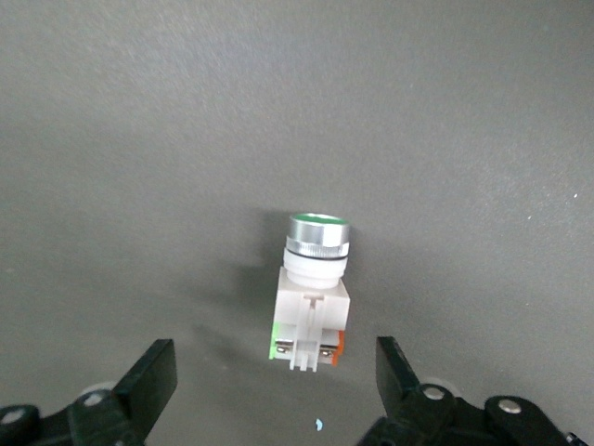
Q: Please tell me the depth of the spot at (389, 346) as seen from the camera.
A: approx. 5.5 in
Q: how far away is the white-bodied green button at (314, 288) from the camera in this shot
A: approx. 5.9 in
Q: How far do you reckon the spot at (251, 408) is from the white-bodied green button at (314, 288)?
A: approx. 3.5 in
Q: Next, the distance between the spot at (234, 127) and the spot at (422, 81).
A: approx. 3.6 in
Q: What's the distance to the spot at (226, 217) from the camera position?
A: approx. 6.9 in
